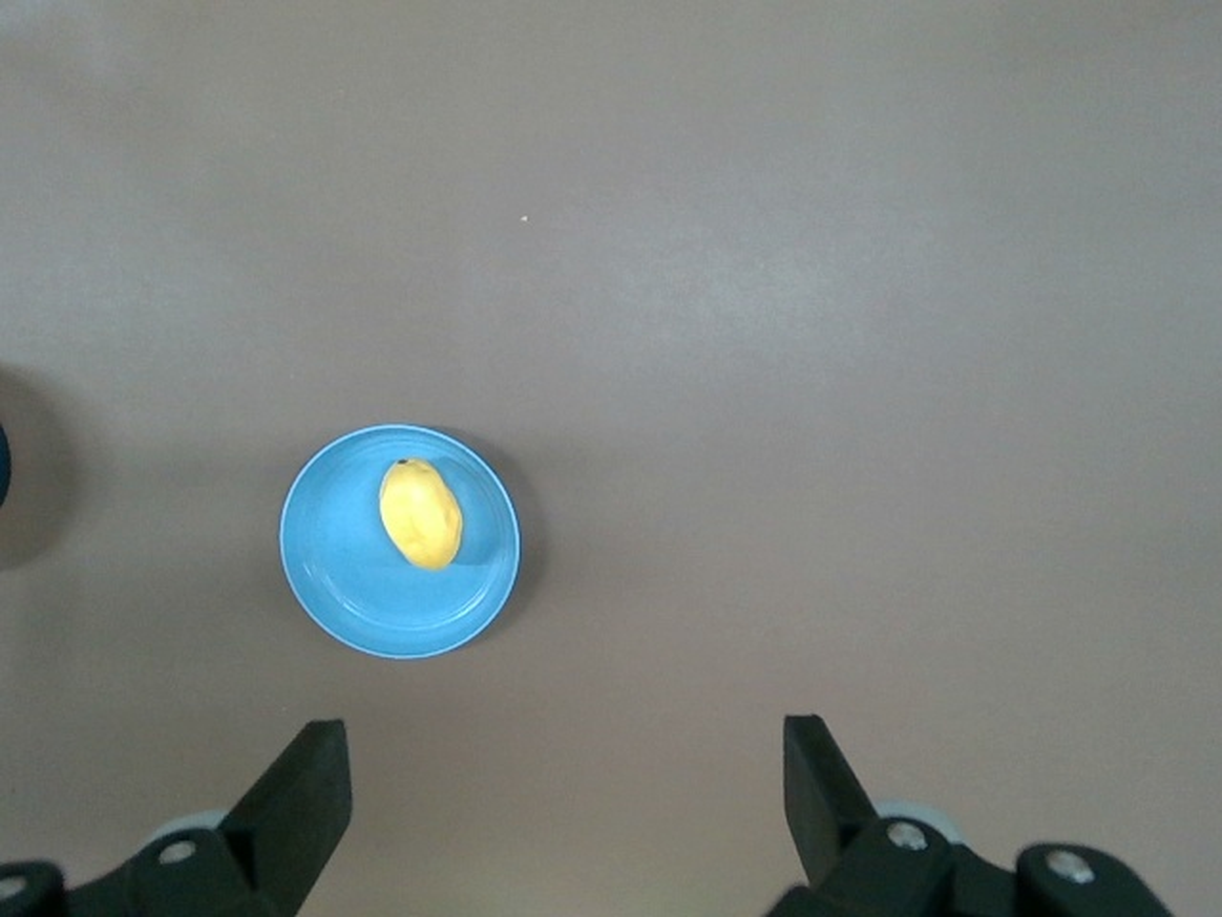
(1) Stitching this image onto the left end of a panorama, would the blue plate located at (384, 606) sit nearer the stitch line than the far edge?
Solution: no
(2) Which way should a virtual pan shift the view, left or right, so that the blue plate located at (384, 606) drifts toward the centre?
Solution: left
